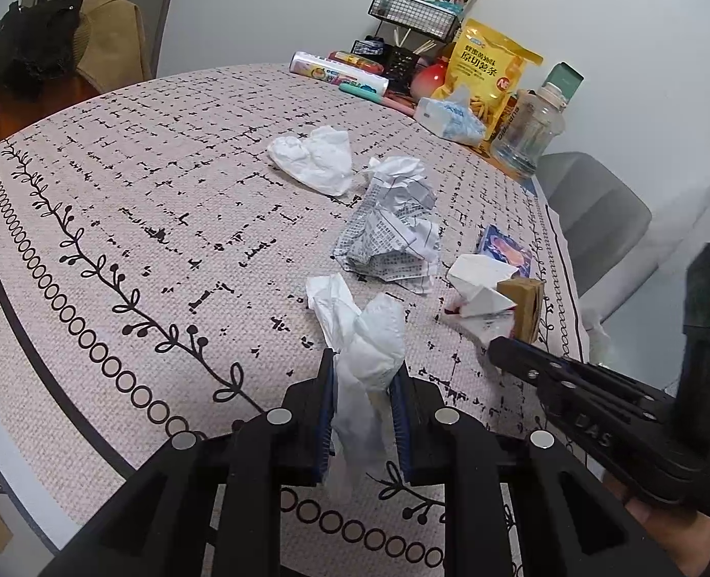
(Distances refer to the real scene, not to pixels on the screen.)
Q: Measure the straight-line distance from point (430, 415) to point (574, 261). No need to be exact.
A: 0.93 m.
Q: How far is point (222, 219) from me, looking through this camera? No need to be exact.
A: 0.20 m.
Q: Which one is deeper in the image, point (430, 415) or point (447, 355)?
A: Point (447, 355).
